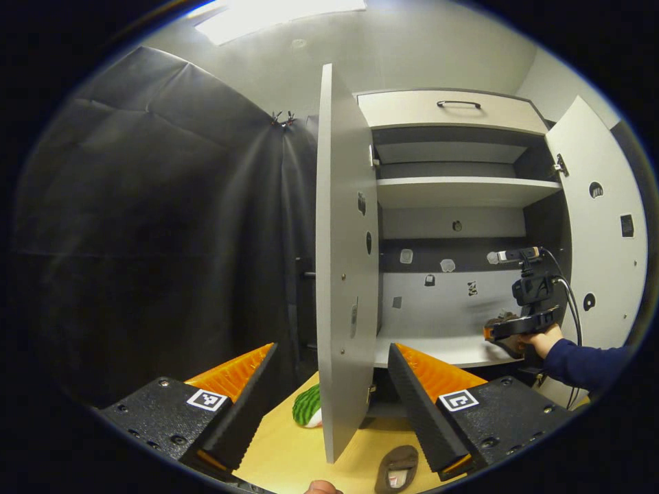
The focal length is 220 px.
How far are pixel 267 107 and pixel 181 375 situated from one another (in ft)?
4.824

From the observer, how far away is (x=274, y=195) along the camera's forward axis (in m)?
0.896

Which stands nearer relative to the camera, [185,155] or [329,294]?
[329,294]

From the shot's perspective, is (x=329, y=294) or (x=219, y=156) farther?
(x=219, y=156)

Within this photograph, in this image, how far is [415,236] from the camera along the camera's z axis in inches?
23.84

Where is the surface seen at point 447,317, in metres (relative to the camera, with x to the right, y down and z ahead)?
(0.361, 0.244, 0.571)

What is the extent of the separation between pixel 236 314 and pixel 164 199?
0.509m

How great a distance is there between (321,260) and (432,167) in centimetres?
56.8

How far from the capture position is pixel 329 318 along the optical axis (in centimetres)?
18.6

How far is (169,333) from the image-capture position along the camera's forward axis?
468 mm

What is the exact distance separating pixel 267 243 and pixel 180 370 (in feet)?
2.085

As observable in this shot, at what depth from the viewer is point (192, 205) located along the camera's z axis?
60.9 cm

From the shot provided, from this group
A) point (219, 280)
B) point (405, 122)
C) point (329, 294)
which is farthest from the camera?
point (219, 280)

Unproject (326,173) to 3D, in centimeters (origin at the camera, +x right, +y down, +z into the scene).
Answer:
(-0.3, -8.0, 20.2)

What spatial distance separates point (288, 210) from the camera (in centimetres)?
86.7

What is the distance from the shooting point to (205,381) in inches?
3.27

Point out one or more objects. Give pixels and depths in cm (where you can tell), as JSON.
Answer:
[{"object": "wooden table", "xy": [294, 453]}, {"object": "handle", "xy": [459, 103], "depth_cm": 33.9}]

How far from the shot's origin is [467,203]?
511mm
